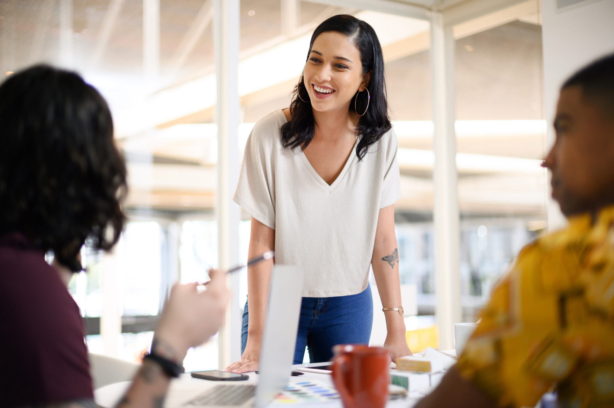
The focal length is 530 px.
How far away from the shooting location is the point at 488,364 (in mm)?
594

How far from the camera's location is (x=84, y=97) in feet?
2.65

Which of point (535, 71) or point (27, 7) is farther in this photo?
point (535, 71)

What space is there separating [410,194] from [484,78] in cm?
106

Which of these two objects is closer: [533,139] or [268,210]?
[268,210]

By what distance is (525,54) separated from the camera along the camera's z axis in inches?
149

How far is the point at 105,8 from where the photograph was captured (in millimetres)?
3102

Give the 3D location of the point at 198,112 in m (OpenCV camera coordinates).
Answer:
(-0.70, -0.60, 3.42)

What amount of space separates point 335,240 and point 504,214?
2.56m

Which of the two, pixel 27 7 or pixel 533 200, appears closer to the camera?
pixel 27 7

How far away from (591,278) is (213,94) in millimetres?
3154

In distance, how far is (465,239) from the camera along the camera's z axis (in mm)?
4203

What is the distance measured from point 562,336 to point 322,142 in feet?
4.45

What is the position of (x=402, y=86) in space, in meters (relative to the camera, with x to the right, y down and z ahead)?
(0.76, -0.94, 4.21)

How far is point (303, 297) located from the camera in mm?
1691

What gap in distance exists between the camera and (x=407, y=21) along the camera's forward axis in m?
4.21

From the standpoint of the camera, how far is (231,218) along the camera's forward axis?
11.2ft

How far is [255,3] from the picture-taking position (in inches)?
140

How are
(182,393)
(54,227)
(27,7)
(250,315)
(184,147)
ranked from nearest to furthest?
(54,227)
(182,393)
(250,315)
(27,7)
(184,147)

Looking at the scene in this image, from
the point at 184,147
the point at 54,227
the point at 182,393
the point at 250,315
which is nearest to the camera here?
the point at 54,227

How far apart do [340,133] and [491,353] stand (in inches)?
53.0

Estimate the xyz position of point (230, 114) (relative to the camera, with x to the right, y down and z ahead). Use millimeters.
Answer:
(-498, -582, 3434)

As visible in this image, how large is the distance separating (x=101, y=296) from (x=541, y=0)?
3.29 m
